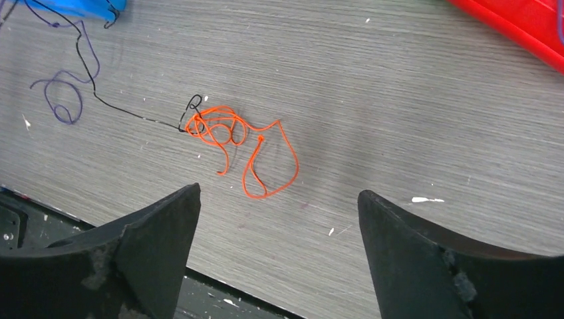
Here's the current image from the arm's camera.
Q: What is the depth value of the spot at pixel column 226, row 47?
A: Approx. 29.2 centimetres.
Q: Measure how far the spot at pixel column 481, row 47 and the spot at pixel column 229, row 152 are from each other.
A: Approx. 24.2 centimetres.
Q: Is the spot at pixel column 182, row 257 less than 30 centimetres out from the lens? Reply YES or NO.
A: YES.
